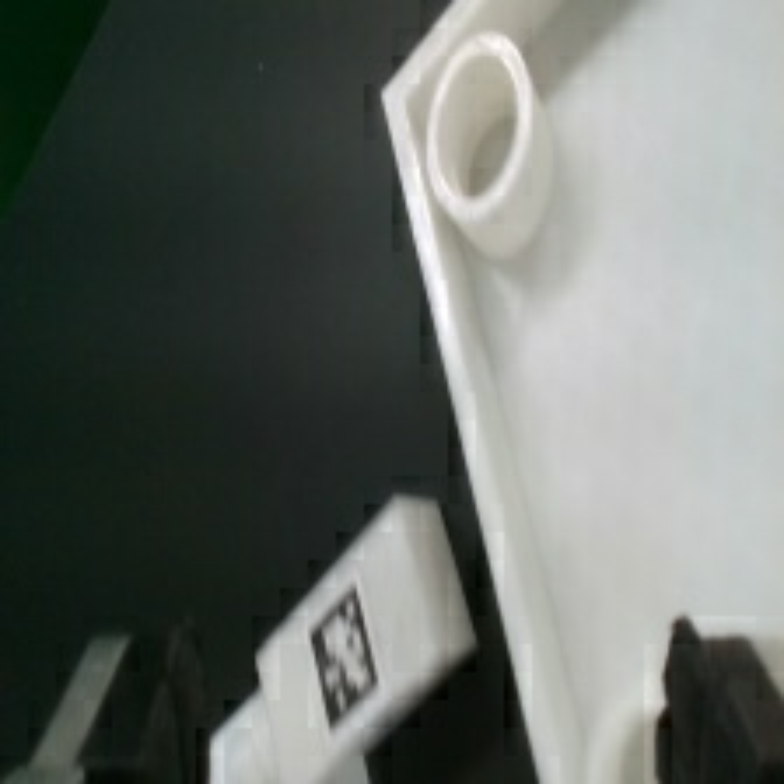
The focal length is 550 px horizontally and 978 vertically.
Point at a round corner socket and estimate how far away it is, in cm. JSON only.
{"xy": [488, 134], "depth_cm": 18.9}
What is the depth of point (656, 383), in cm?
15.9
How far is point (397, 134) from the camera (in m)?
0.179
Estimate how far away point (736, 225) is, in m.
0.152
